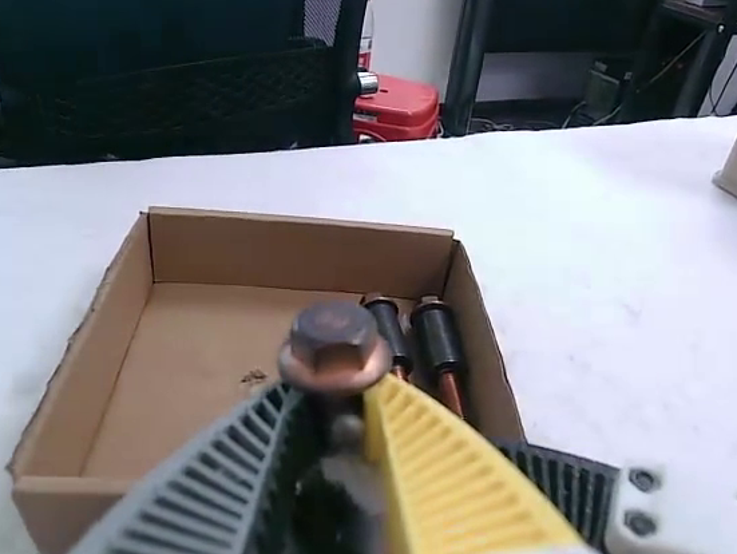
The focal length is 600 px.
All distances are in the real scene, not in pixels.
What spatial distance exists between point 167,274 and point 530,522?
231 millimetres

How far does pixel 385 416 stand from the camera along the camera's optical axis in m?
0.107

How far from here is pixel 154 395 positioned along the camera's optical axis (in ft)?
0.772

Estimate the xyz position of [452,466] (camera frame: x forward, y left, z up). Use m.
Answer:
(0.096, -0.013, -0.030)

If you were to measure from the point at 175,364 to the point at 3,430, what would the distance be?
64 millimetres

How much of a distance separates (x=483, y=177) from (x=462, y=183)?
1.7 centimetres

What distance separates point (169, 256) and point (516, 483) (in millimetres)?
224

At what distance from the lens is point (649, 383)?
25.1cm

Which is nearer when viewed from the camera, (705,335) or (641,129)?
(705,335)

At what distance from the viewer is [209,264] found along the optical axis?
0.284m

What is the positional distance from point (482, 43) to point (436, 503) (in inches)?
74.98

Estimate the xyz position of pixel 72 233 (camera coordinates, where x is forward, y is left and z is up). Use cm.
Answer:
(30.0, 14.8, 2.2)

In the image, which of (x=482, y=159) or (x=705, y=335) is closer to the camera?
(x=705, y=335)

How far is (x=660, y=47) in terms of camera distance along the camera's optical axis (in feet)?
5.537

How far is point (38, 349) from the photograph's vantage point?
0.796 feet

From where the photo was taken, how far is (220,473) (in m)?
0.095

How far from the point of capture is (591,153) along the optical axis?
42.5 centimetres

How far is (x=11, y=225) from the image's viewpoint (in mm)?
300

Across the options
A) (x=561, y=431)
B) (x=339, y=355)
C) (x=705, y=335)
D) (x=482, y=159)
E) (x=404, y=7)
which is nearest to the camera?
(x=339, y=355)

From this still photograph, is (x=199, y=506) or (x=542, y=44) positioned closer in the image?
(x=199, y=506)

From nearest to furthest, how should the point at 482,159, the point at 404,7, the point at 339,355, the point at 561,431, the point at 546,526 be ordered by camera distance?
the point at 546,526, the point at 339,355, the point at 561,431, the point at 482,159, the point at 404,7

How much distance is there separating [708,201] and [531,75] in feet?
5.808

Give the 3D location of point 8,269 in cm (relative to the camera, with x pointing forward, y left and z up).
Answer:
(27.5, 16.5, 0.3)
